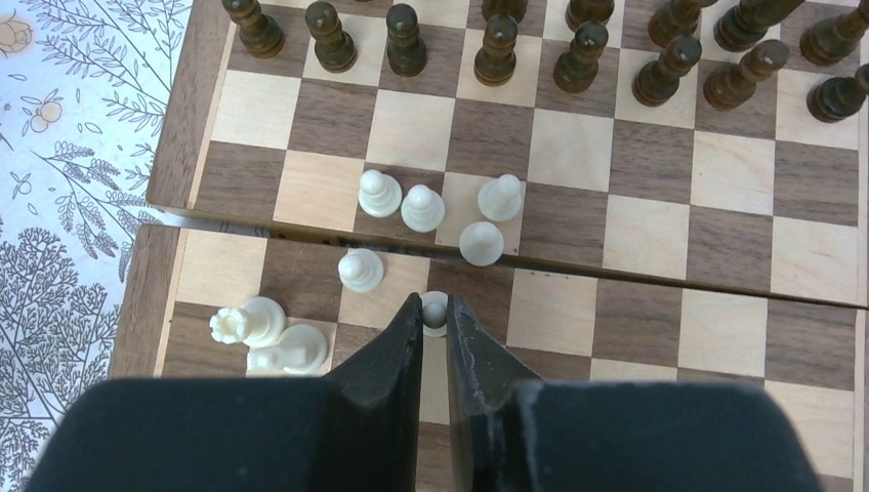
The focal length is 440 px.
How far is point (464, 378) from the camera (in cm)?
7.9
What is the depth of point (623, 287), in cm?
16.0
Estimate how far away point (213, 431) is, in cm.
3.2
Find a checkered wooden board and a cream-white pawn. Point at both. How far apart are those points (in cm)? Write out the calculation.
Checkered wooden board: pixel (589, 328), depth ≈ 15.9 cm
Cream-white pawn: pixel (481, 240), depth ≈ 15.6 cm
Gap across the image ≈ 5.0 cm
Depth gap = 15.9 - 15.6 = 0.3 cm
Distance = sqrt(gap across the image^2 + depth gap^2) = sqrt(5.0^2 + 0.3^2) = 5.0 cm
